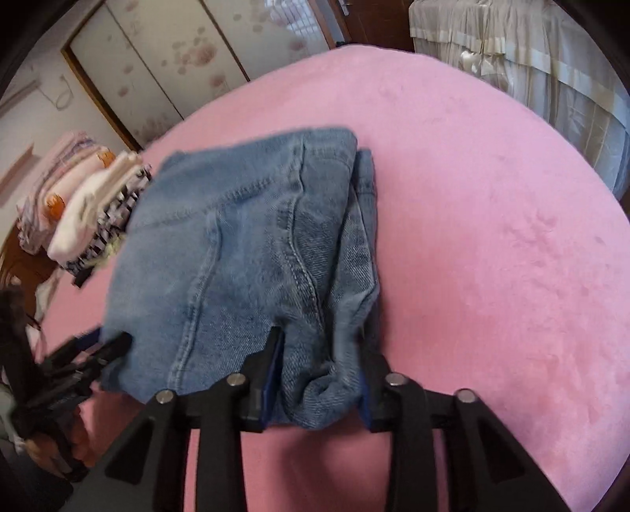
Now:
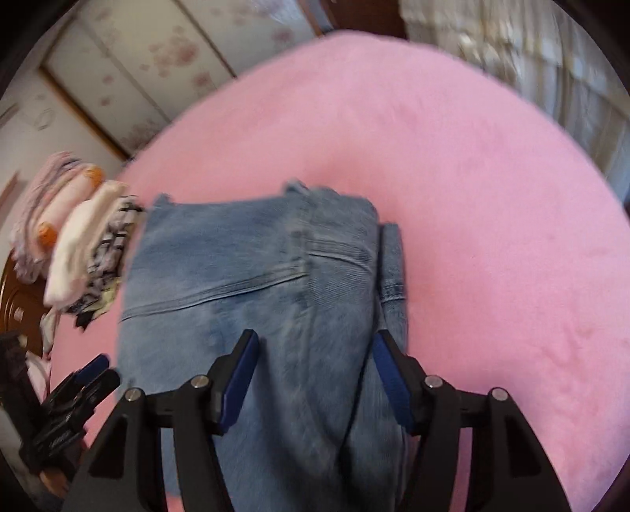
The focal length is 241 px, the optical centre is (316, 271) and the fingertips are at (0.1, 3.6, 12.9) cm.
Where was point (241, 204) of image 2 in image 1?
[252, 143]
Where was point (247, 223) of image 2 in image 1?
[255, 152]
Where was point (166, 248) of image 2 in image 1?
[180, 176]
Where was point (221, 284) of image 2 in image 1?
[229, 190]
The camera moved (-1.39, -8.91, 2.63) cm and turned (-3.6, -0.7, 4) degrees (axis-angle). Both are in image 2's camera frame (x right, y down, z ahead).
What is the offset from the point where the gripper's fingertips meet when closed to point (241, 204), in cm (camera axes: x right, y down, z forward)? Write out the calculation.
Match in image 1: (252, 143)
Lens distortion: too large to triangulate
Estimated depth ≈ 19.0 cm
Right of the camera ≈ -6.3 cm
Down from the camera ≈ -5.6 cm
From the fingertips = (right, down, depth) - fingertips = (-6.3, -5.6, 19.0) - (0.1, 3.6, 12.9) = (-6.4, -9.2, 6.1) cm
Between the fingers? no
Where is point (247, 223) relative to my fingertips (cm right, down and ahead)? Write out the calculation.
Match in image 1: (255, 152)
Lens distortion: too large to triangulate
Estimated depth ≈ 18.0 cm
Right of the camera ≈ -5.3 cm
Down from the camera ≈ -3.7 cm
From the fingertips = (right, down, depth) - fingertips = (-5.3, -3.7, 18.0) - (0.1, 3.6, 12.9) = (-5.4, -7.3, 5.1) cm
Between the fingers? no
